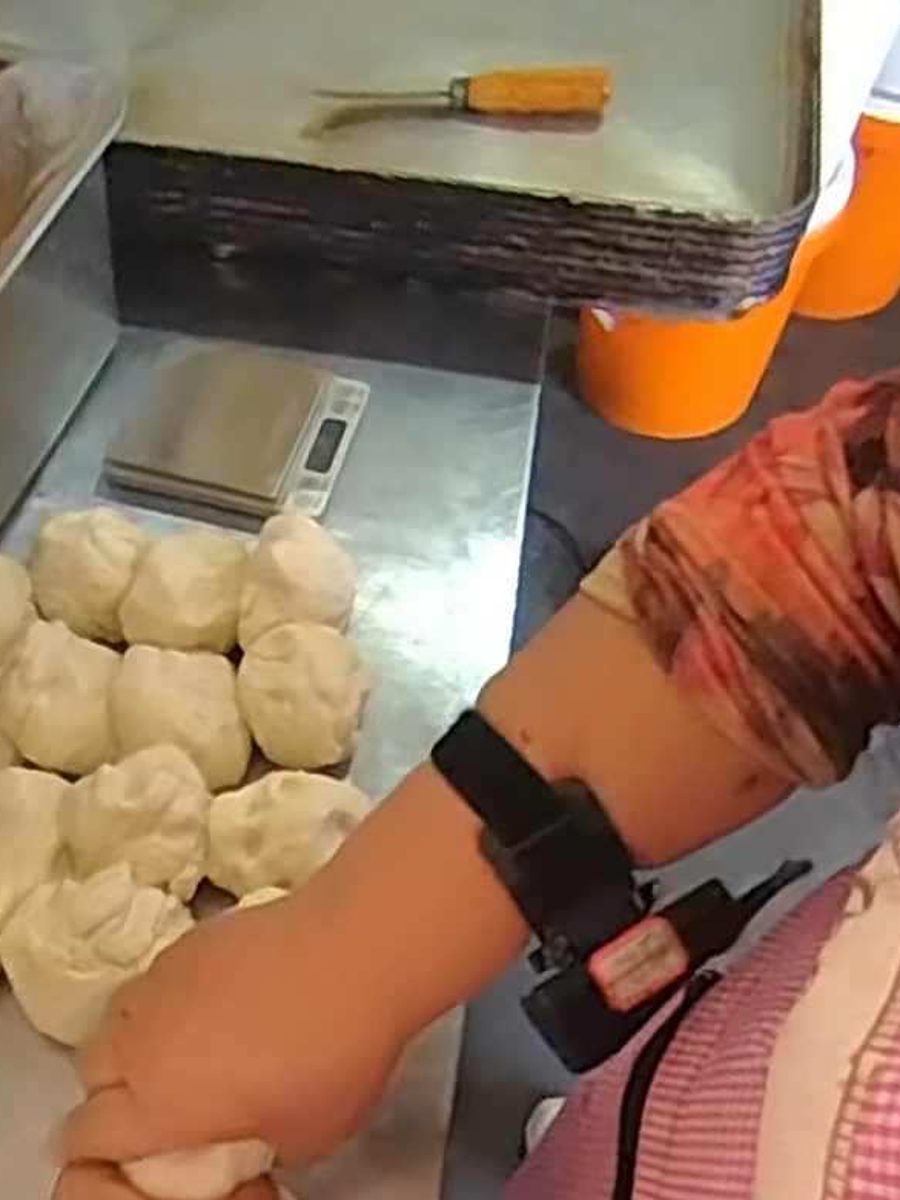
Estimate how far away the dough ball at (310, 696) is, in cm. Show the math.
Endpoints: (304, 621), (304, 770)
Physical size ≈ 6.9 cm
Size in the image = 770 - 621 = 149 px
Focal length ≈ 1210 px
Distance = focal length * physical size / size in the image = 1210 * 6.9 / 149 = 56.0 cm
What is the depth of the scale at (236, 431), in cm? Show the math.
Endpoints: (130, 402), (346, 453)
Physical size ≈ 12.5 cm
Size in the image = sqrt((346 - 130)^2 + (453 - 402)^2) = 222 px
Distance = focal length * physical size / size in the image = 1210 * 12.5 / 222 = 68.1 cm
